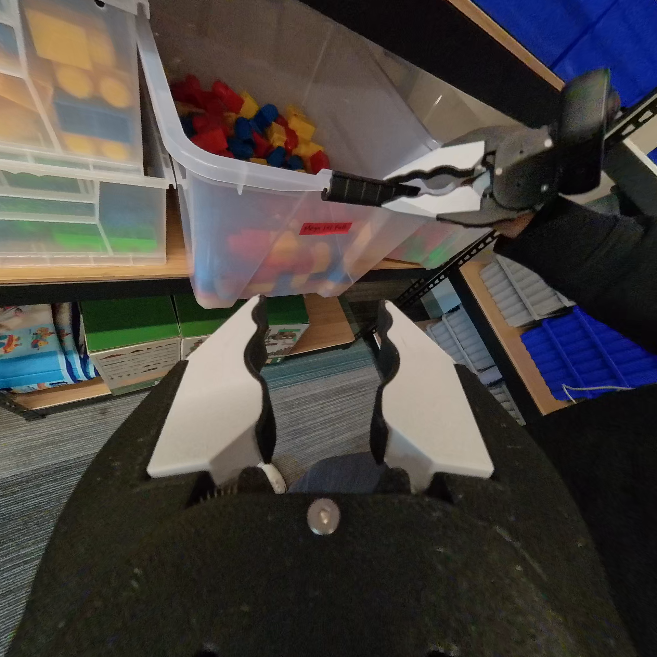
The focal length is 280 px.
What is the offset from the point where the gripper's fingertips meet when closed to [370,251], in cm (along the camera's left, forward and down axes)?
(-7.4, 33.3, -12.1)

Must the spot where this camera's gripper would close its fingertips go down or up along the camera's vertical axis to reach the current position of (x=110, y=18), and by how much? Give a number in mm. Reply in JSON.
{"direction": "up", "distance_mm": 259}

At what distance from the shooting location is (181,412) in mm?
74

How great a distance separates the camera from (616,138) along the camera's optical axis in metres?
0.671

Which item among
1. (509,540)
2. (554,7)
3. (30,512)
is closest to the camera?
(509,540)

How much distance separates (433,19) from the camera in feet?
0.962

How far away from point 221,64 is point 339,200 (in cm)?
53.9

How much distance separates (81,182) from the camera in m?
0.341

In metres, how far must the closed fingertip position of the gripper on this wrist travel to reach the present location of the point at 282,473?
1.101

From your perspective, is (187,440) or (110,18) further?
(110,18)

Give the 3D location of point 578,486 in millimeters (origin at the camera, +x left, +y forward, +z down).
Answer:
(-175, 193, 110)

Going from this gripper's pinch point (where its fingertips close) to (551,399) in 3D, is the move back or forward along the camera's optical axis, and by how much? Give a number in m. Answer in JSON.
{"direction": "forward", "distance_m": 0.778}

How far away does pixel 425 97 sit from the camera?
0.912 m

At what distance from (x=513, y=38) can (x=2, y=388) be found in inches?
48.41

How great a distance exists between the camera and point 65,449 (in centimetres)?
84.2

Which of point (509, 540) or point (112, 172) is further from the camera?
point (112, 172)

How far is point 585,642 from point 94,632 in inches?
2.67

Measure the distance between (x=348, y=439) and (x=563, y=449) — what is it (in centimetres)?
111.7

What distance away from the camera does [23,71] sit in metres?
0.247

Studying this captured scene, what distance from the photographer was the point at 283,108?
2.214ft

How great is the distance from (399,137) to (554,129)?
314 mm

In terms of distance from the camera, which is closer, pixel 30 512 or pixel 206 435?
pixel 206 435

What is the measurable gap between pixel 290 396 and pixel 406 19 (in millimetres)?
1161

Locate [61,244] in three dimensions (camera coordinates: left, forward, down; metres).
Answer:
(0.394, 0.407, -0.125)

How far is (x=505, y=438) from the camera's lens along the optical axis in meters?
0.068

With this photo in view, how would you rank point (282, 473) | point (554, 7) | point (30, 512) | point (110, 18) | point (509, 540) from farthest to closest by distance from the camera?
point (282, 473) → point (30, 512) → point (554, 7) → point (110, 18) → point (509, 540)

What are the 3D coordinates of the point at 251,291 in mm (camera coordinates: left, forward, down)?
(142, 507, -68)
